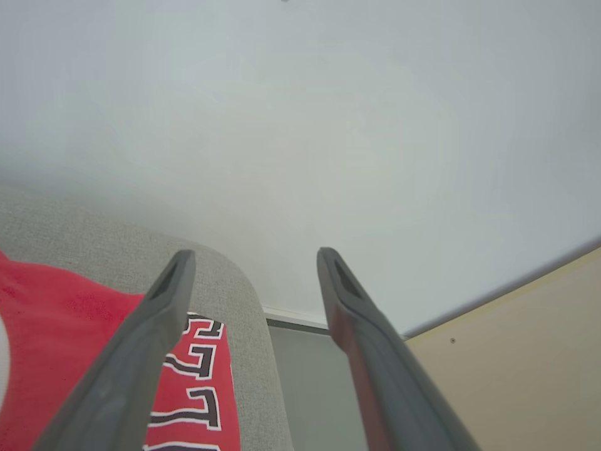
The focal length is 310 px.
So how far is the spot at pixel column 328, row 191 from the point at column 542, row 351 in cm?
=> 60.0 centimetres
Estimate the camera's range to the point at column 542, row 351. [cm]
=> 65.2 centimetres
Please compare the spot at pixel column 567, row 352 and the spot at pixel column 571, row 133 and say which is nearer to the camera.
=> the spot at pixel column 571, row 133
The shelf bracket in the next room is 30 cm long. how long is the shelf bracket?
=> The shelf bracket is 30 cm long.
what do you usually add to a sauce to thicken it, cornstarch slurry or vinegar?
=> cornstarch slurry
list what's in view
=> A red cloth with dark white-edged lettering, a grey fabric-covered surface, a pale wall, a beige panel-like surface and two gripper fingers.
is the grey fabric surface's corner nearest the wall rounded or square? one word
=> Rounded
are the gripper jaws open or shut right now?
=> open
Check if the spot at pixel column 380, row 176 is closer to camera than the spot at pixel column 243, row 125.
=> no
